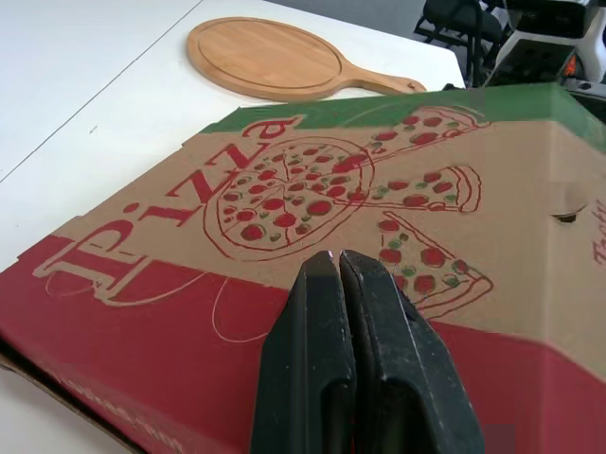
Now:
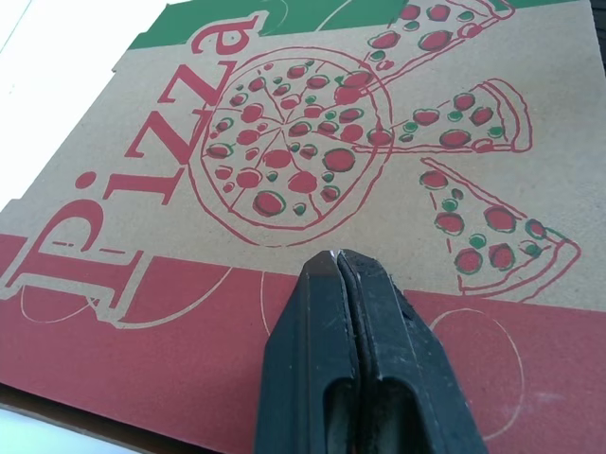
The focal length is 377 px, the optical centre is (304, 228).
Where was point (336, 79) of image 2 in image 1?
[338, 157]
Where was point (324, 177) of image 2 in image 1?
[302, 218]
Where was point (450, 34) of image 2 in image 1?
[436, 135]
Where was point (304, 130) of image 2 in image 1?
[301, 187]
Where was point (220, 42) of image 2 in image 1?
[264, 131]
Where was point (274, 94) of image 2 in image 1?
[288, 164]
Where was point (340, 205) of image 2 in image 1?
[307, 237]
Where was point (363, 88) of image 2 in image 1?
[356, 164]
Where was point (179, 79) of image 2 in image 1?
[225, 152]
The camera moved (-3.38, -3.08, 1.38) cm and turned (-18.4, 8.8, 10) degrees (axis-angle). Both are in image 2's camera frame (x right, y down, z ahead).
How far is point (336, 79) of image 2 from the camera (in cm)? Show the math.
In image 1: (338, 157)
Lens distortion: small
With the camera's turn undone = (338, 157) rotated by (18.4, -8.8, -10) degrees = (254, 18)
Parallax in x = 254 - 336 = -82 px
Pixels from centre = 254 - 304 = -50 px
Depth = (focal length · move right - pixels from centre · move ahead) / parallax = (377 · (-3.38) - (-50) · 1.38) / (-82) = (-1274.26 - (-69)) / (-82) = -1205.26 / (-82) = 14.7 cm
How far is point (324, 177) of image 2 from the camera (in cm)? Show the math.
In image 1: (302, 218)
Lens distortion: small
With the camera's turn undone = (302, 218) rotated by (18.4, -8.8, -10) degrees = (228, 97)
Parallax in x = 228 - 324 = -96 px
Pixels from centre = 228 - 304 = -76 px
Depth = (focal length · move right - pixels from centre · move ahead) / parallax = (377 · (-3.38) - (-76) · 1.38) / (-96) = (-1274.26 - (-104.88)) / (-96) = -1169.38 / (-96) = 12.2 cm
